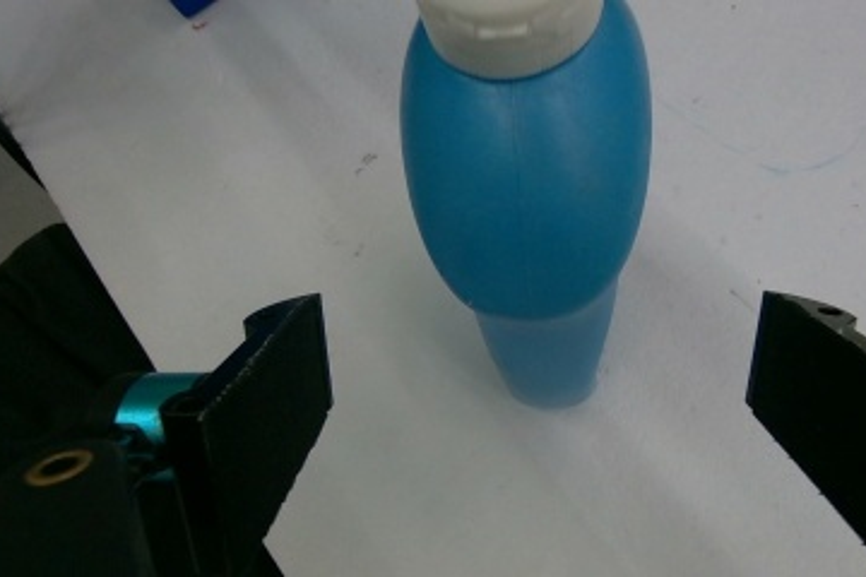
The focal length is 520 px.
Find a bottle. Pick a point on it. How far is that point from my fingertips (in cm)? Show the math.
Where the fingertips would meet: pixel (524, 318), depth ≈ 11.2 cm
Bottle: pixel (528, 181), depth ≈ 9.8 cm
Forward = object depth - fingertip depth = 9.8 - 11.2 = -1.4 cm
Right of the fingertips ≈ 0.0 cm
Down from the fingertips ≈ -2.6 cm
Distance = √(forward² + right² + down²) = √((-1.4)² + 0.0² + (-2.6)²) = 3.0 cm
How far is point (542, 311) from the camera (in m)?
0.114
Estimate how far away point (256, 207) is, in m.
0.308
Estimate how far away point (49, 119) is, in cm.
36.3
